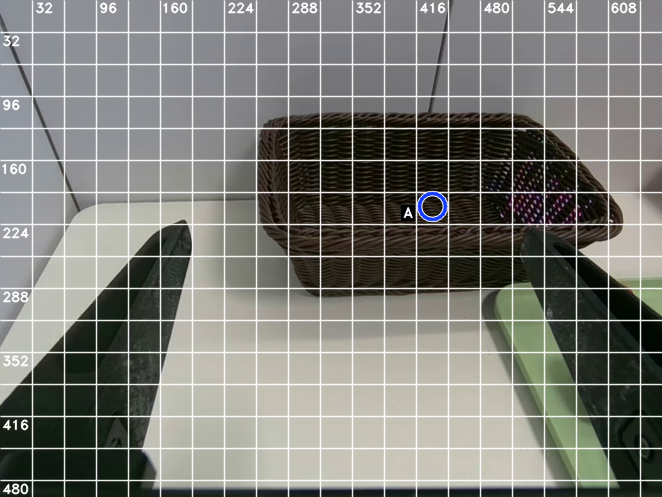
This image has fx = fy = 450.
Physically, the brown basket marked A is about 29.4 centimetres in length.
